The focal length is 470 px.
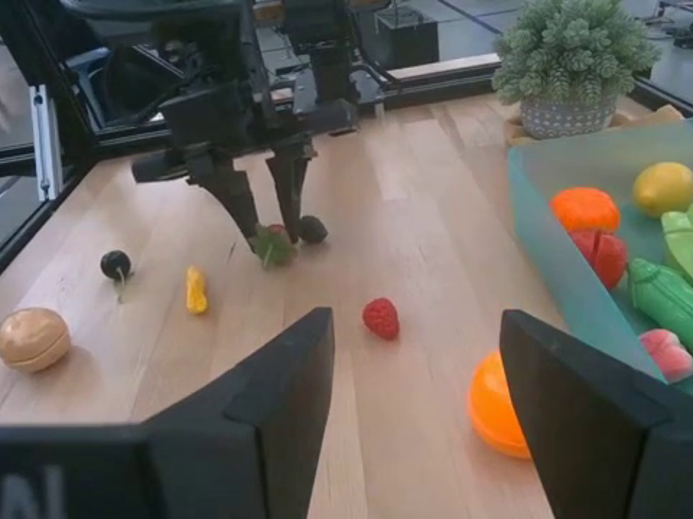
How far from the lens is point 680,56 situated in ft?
10.438

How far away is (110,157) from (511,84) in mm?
546

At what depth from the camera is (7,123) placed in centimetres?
344.2

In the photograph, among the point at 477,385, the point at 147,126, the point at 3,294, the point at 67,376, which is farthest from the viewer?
the point at 147,126

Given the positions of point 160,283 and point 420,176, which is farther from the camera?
point 420,176

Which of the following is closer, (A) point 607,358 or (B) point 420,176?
(A) point 607,358

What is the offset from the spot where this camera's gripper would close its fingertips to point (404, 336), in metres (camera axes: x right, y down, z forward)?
(0.022, 0.035, 0.206)

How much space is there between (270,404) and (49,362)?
344mm

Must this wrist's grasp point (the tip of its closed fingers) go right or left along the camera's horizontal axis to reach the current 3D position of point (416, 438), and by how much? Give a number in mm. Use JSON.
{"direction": "right", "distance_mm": 20}

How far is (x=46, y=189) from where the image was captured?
1.948 feet

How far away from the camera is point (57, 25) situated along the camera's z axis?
59.0cm

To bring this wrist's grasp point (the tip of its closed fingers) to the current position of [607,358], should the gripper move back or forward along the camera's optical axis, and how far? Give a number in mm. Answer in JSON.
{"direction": "back", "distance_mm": 32}

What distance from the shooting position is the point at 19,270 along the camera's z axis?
0.470 metres

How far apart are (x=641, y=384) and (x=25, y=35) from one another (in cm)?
72.6

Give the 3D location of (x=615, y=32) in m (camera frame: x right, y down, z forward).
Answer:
(0.239, -0.202, 0.391)

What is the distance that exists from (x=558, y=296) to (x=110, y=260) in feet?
1.198

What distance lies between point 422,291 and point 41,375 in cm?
28.0

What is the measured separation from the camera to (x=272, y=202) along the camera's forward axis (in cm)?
49.8

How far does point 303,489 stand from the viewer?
0.081m

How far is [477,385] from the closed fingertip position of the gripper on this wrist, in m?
0.148

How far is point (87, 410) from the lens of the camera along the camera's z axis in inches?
12.29

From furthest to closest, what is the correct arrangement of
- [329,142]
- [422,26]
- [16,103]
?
1. [16,103]
2. [422,26]
3. [329,142]

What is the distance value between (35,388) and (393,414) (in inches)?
9.90

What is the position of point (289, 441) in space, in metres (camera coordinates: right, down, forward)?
(-0.008, 0.027, 0.070)

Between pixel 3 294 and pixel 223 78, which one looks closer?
pixel 223 78

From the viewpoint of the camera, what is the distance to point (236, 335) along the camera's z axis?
1.130ft

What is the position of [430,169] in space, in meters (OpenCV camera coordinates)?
(0.092, -0.098, 0.498)
